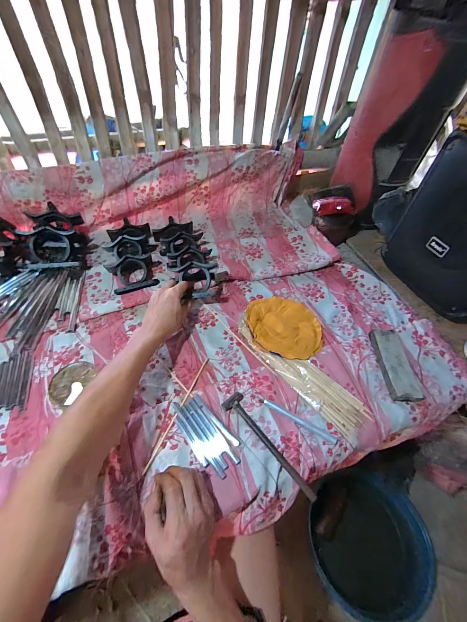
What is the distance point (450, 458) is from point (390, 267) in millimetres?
531

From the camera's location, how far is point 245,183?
0.826m

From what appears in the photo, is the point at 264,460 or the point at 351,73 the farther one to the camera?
the point at 351,73

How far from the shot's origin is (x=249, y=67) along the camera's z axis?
2.217 feet

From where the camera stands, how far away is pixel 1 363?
1.671ft

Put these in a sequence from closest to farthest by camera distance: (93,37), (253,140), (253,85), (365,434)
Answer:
1. (365,434)
2. (93,37)
3. (253,85)
4. (253,140)

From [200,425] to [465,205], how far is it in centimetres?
65.9

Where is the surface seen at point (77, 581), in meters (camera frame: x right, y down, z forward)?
(-0.189, 0.328, 0.325)

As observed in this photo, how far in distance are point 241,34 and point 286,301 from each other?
0.631 meters

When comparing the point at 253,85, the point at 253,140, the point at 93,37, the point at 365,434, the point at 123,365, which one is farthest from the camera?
the point at 253,140

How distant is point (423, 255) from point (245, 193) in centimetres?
51.9

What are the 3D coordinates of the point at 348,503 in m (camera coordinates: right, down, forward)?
(0.389, 0.650, 0.906)

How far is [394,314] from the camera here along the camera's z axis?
637 millimetres

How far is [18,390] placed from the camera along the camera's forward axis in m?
0.478

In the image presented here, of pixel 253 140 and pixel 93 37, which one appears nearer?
pixel 93 37

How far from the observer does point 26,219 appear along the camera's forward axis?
2.305ft

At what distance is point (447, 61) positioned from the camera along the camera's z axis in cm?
54.6

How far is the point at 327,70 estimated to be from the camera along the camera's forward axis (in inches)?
28.79

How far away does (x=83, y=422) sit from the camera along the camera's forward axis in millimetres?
305

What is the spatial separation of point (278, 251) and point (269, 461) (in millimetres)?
534

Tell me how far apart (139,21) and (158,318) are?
0.622 m

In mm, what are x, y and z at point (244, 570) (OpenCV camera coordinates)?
(16, 382, 395)

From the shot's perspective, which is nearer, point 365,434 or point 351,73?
point 365,434
